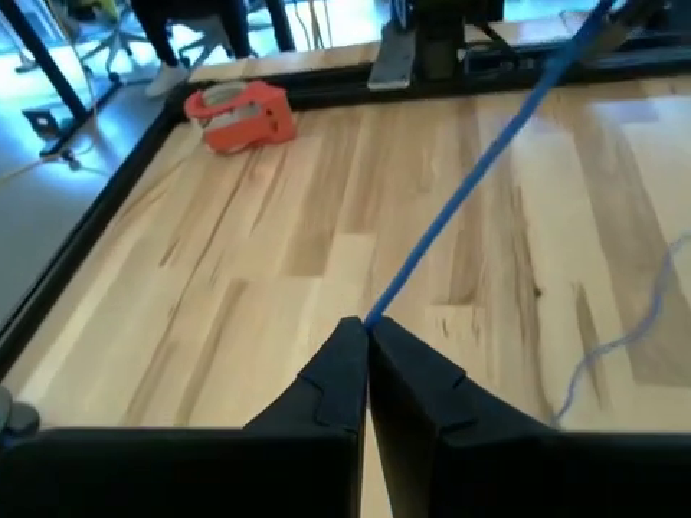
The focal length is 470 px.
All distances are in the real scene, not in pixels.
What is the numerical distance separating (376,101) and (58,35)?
10.800 ft

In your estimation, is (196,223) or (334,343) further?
(196,223)

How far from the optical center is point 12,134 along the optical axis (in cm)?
279.6

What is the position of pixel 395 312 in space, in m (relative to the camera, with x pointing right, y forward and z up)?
(0.038, 0.365, -0.042)

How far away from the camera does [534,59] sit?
1.766ft

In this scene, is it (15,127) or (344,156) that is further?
(15,127)

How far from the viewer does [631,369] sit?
30.3 cm

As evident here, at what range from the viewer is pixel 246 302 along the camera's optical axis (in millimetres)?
399

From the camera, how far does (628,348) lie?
0.312 metres

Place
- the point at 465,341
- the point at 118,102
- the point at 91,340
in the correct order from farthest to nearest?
the point at 118,102 → the point at 91,340 → the point at 465,341

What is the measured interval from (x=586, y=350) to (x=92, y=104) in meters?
3.168

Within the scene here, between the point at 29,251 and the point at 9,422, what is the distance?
1.944 metres

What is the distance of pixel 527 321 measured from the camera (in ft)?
1.112

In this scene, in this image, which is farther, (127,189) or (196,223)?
(127,189)

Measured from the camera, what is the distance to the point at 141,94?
282.4 centimetres

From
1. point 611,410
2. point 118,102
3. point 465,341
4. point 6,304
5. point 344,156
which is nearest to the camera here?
point 611,410

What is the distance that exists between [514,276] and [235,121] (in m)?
0.351

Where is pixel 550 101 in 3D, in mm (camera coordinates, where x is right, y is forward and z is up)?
(219, 512, 169)

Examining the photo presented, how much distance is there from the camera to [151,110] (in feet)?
8.706

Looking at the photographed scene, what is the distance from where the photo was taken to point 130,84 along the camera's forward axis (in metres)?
2.972

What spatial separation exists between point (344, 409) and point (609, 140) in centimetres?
48.0

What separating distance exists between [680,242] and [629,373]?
125mm

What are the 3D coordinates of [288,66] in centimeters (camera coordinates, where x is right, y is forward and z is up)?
(-8.4, 67.9, 28.1)
